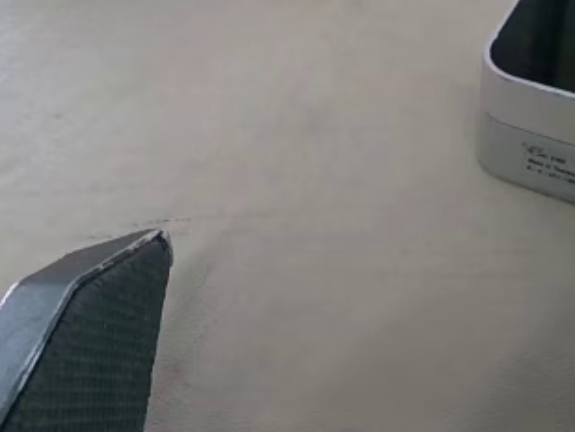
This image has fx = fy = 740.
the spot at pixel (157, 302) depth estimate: 10.5 cm
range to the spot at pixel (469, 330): 10.5 cm
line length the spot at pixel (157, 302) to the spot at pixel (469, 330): 4.4 cm
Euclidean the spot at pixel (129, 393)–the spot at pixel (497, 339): 5.1 cm
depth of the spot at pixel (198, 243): 12.0 cm
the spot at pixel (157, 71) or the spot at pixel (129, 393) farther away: The spot at pixel (157, 71)
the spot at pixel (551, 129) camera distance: 10.7 cm
